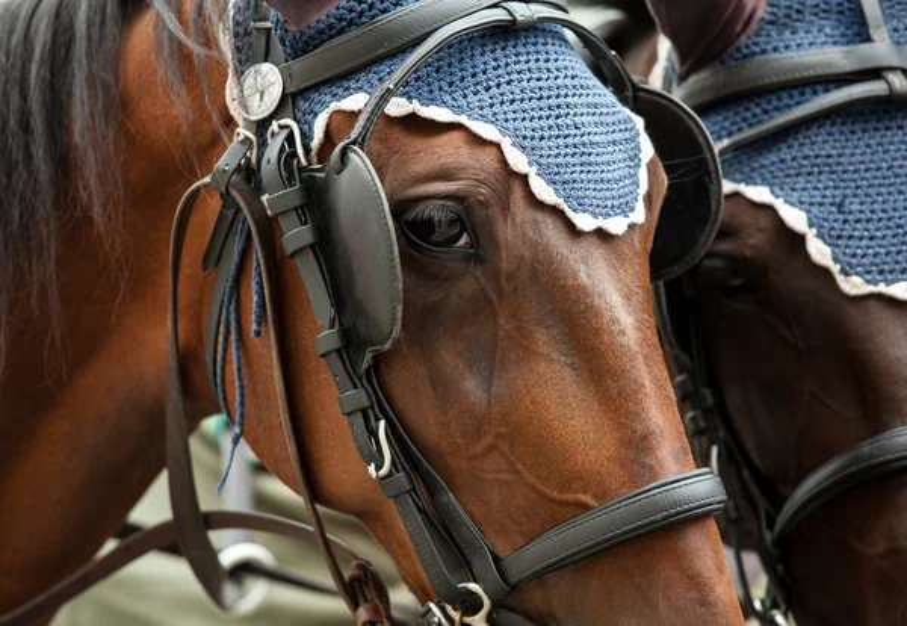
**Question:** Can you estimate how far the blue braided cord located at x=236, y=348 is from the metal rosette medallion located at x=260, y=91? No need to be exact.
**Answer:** Approximately 7 in

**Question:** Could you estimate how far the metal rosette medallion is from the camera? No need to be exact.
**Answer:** Approximately 43 in

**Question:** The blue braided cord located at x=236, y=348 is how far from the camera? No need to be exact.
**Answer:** Approximately 45 in

